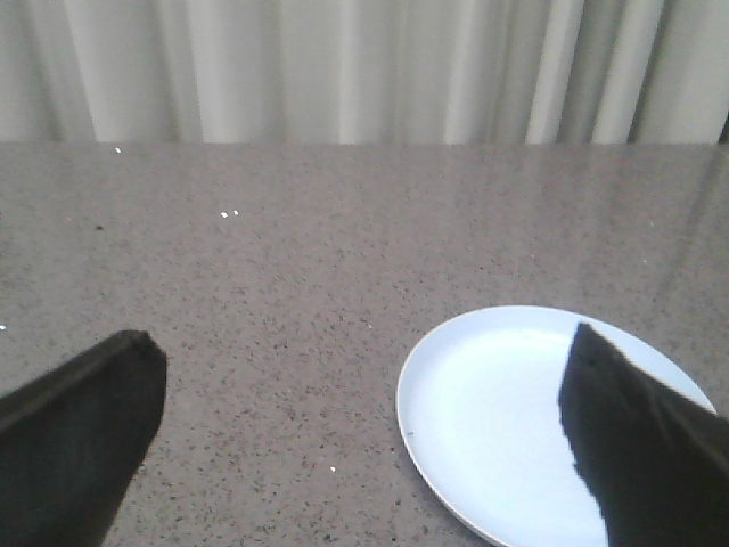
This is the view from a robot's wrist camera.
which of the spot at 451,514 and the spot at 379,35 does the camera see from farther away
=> spot at 379,35
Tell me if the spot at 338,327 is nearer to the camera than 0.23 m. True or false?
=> false
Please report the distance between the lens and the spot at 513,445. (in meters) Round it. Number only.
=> 0.32
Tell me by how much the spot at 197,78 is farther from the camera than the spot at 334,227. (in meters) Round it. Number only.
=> 0.13
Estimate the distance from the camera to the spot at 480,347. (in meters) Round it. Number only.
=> 0.38
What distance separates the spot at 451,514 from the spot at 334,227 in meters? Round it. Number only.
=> 0.29
